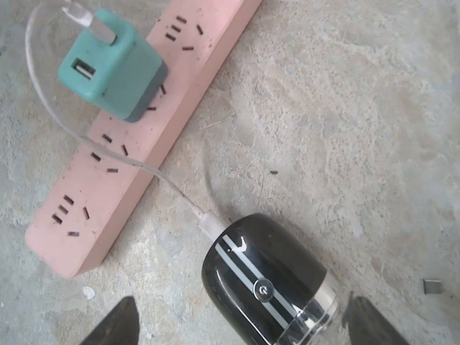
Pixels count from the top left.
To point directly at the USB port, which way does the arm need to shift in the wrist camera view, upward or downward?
up

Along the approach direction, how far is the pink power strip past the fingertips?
about 8.4 cm

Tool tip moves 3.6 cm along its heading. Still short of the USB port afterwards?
yes

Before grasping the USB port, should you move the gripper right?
no

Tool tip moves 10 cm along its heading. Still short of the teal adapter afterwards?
no

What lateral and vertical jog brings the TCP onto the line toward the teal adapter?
left by 6.4 cm, up by 5.1 cm

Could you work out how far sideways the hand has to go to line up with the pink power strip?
left by 9.0 cm

